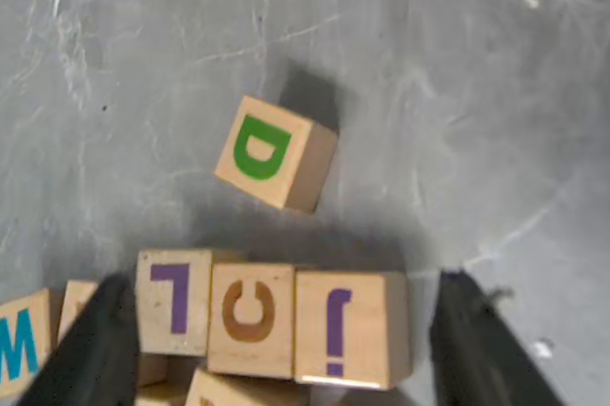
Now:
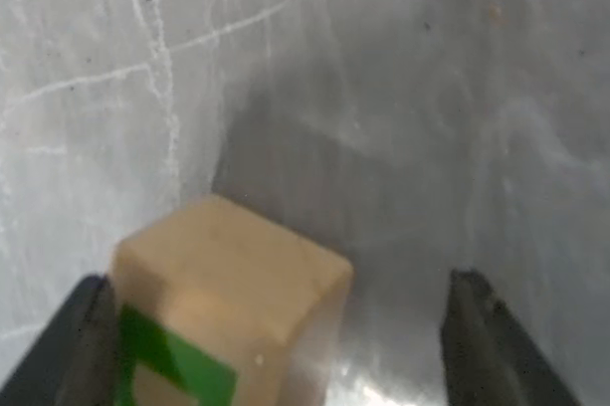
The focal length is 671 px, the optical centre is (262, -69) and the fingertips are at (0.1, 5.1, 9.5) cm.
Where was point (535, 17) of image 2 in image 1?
[425, 34]
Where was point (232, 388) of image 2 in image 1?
[289, 142]
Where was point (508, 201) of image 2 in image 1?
[406, 112]
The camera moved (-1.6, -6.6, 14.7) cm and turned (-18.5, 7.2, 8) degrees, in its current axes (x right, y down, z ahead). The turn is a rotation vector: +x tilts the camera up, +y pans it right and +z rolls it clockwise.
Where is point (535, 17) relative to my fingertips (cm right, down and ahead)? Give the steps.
Match in image 1: (425, 34)
Lens distortion: small
Corrected for the turn = (425, 34) rotated by (18.5, -7.2, -8) degrees = (336, -202)
Disparity in y = -202 - 17 = -219 px
Pixels from centre = -202 - (-69) = -133 px
Depth = (focal length * move down - pixels from centre * move ahead) / disparity = (671 * (-6.6) - (-133) * 14.7) / (-219) = (-4428.6 - (-1955.1)) / (-219) = -2473.5 / (-219) = 11.3 cm
Right of the camera = (x - centre x) * depth / focal length = (535 - 262) * 11.3 / 671 = 4.6 cm
Down from the camera = (y - centre y) * depth / focal length = (17 - (-69)) * 11.3 / 671 = 1.4 cm
From the fingertips = (right, down, depth) - fingertips = (4.6, 1.4, 11.3) - (0.1, 5.1, 9.5) = (4.5, -3.7, 1.8) cm
Between the fingers? no
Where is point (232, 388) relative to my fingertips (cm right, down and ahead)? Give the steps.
Match in image 1: (289, 142)
Lens distortion: small
Corrected for the turn = (289, 142) rotated by (18.5, -7.2, -8) degrees = (218, -80)
Disparity in y = -80 - 388 = -468 px
Pixels from centre = -80 - (-69) = -11 px
Depth = (focal length * move down - pixels from centre * move ahead) / disparity = (671 * (-6.6) - (-11) * 14.7) / (-468) = (-4428.6 - (-161.7)) / (-468) = -4266.9 / (-468) = 9.1 cm
Right of the camera ~ -0.4 cm
Down from the camera ~ 5.8 cm
From the fingertips = (right, down, depth) - fingertips = (-0.4, 5.8, 9.1) - (0.1, 5.1, 9.5) = (-0.5, 0.7, -0.4) cm
Between the fingers? yes
